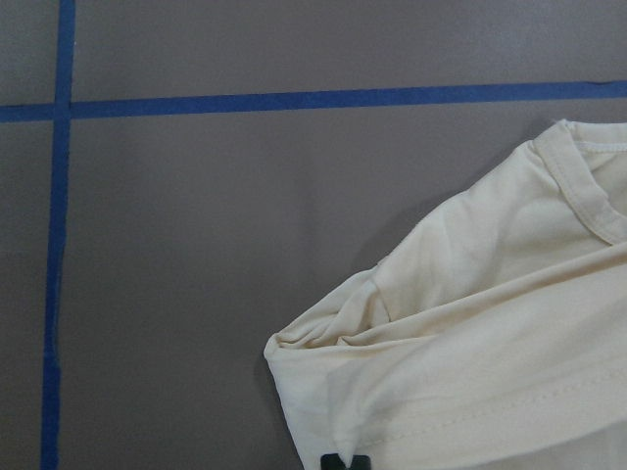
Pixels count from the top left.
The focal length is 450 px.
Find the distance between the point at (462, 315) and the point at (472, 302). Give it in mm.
9 millimeters

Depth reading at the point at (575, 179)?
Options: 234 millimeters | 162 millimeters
234 millimeters

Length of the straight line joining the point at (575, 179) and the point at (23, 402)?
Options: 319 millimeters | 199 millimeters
319 millimeters

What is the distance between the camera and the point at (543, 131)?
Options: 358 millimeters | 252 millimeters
252 millimeters

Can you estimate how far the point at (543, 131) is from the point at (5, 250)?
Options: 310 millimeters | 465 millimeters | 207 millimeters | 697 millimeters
310 millimeters

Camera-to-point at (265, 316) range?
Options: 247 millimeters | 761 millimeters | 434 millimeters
247 millimeters

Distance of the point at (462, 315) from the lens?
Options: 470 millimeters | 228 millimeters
228 millimeters

